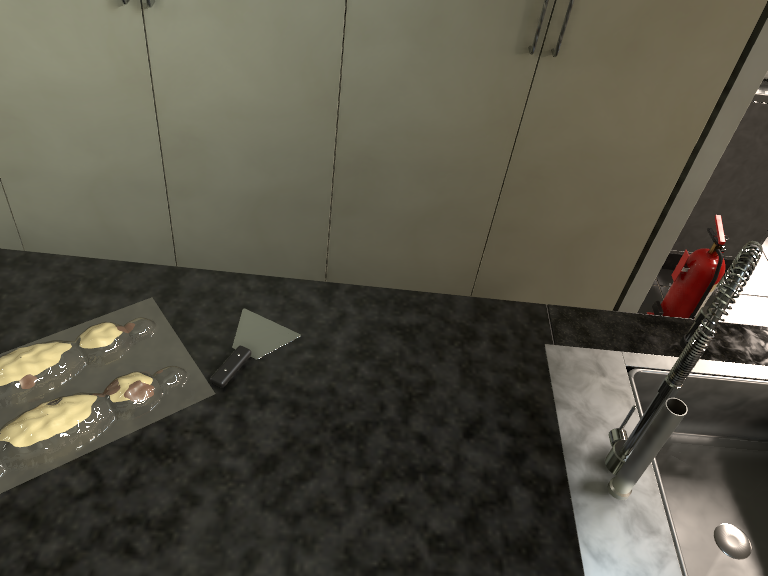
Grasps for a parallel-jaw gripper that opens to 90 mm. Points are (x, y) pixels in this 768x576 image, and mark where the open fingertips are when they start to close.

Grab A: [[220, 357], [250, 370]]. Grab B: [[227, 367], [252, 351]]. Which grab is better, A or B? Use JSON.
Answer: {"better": "A", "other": "finger_hits_object"}

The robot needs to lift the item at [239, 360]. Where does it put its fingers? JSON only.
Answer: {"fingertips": [[218, 359], [246, 375]]}

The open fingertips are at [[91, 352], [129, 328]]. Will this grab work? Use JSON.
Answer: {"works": false, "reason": "too_narrow"}

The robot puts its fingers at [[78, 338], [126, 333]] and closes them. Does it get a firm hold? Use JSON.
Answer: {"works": false, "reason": "slips"}

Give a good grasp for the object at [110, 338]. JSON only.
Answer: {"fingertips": [[77, 340], [124, 340]]}

